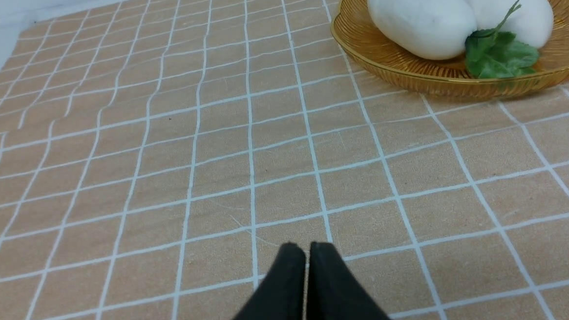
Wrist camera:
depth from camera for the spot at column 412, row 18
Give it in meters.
Around 0.36 m
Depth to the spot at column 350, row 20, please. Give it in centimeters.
Around 43 cm
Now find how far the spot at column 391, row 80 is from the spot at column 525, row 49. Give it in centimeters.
Around 10 cm
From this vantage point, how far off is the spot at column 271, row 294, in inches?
Around 3 in
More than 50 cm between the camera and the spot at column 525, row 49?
No
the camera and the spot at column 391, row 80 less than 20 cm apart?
No
